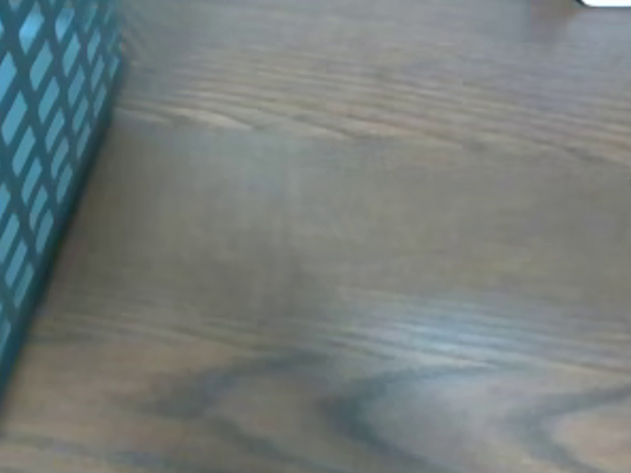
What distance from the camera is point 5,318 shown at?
0.362 meters

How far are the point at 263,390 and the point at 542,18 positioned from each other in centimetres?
42.6

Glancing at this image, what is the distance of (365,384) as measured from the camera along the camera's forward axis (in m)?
0.410

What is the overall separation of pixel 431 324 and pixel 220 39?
295 mm

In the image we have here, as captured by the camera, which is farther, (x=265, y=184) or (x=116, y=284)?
(x=265, y=184)

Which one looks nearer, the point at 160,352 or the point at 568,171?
the point at 160,352

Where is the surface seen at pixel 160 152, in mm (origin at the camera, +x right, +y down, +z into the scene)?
(-109, -59, 500)

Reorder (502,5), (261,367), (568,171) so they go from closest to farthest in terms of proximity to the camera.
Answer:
1. (261,367)
2. (568,171)
3. (502,5)

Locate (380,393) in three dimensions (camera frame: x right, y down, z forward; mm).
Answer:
(39, 94, 408)

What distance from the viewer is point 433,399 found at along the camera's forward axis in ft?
1.339

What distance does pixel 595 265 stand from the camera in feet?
1.553

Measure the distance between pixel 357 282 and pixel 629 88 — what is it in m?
0.308

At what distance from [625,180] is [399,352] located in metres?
0.235

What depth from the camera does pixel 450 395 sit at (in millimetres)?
411

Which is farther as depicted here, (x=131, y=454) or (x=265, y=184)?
(x=265, y=184)

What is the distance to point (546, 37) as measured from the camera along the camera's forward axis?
1.992 ft

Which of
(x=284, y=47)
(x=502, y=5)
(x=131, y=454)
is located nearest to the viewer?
(x=131, y=454)

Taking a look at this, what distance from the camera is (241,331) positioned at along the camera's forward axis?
425 mm

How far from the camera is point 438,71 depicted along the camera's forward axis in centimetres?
57.1

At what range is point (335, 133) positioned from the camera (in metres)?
0.524

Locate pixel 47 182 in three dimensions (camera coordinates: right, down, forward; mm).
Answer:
(-148, -29, 389)

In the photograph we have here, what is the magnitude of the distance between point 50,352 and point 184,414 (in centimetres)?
8.9

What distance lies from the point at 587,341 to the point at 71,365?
12.62 inches
